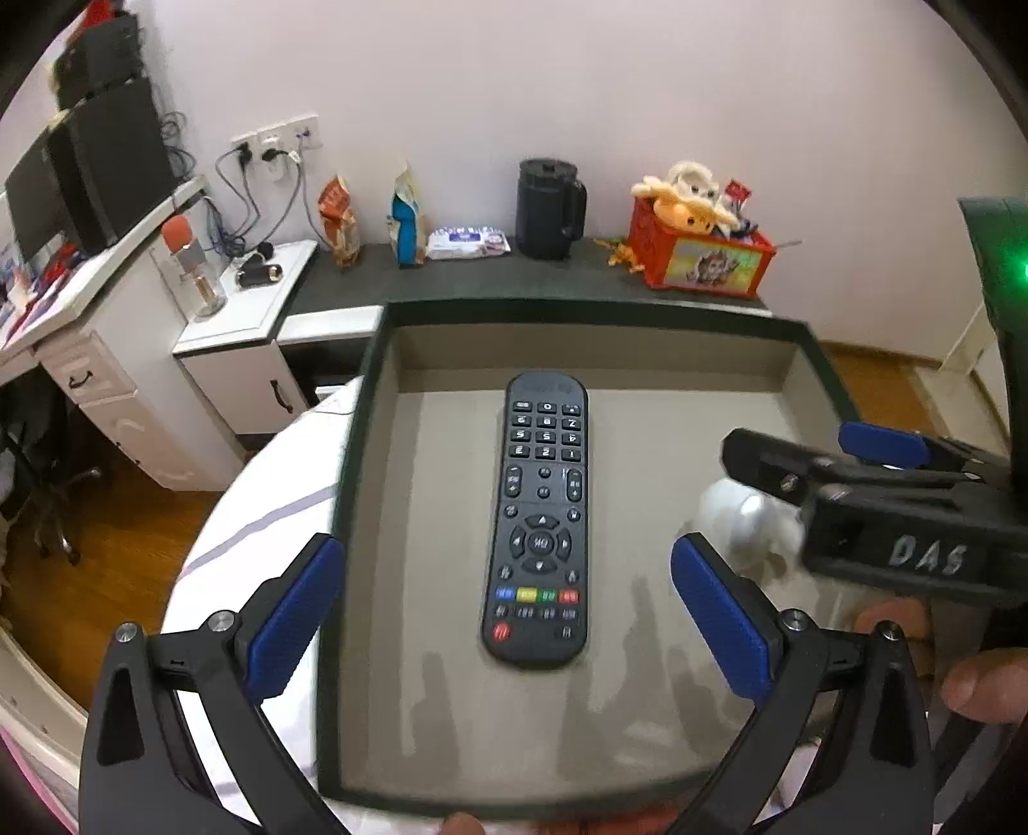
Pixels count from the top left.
Side to side, the width of the black remote is about four centimetres.
